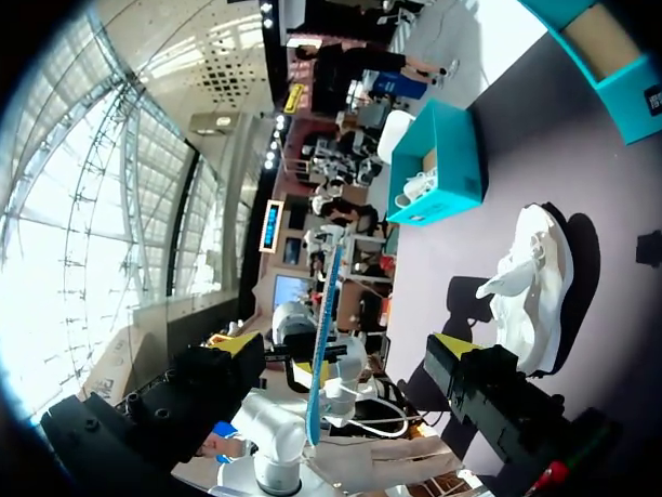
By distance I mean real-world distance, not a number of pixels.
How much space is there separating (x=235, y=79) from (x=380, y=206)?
5.138 metres

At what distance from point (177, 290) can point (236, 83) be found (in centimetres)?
560.5

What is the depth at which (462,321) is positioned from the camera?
488 mm

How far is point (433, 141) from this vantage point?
0.701 m

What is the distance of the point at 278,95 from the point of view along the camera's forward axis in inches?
206.89

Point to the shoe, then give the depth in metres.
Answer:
(531,277), 0.219 metres

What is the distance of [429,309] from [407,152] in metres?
0.603

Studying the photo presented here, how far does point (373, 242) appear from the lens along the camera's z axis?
287.2 cm

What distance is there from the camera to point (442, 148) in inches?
18.51

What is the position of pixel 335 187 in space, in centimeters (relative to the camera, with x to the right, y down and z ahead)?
(11.5, -156.3, 575.0)

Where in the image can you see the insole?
(322, 345)

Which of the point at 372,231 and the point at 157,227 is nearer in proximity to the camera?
the point at 372,231

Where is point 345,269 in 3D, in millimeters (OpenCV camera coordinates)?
(178, 251, 2778)

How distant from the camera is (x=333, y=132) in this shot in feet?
19.016

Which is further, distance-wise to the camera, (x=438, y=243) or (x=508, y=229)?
(x=438, y=243)

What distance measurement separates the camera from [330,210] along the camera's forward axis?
3.184 m

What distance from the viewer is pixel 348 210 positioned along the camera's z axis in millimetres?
3128

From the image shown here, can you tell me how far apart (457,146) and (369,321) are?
96.03 inches

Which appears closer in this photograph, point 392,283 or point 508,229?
point 508,229
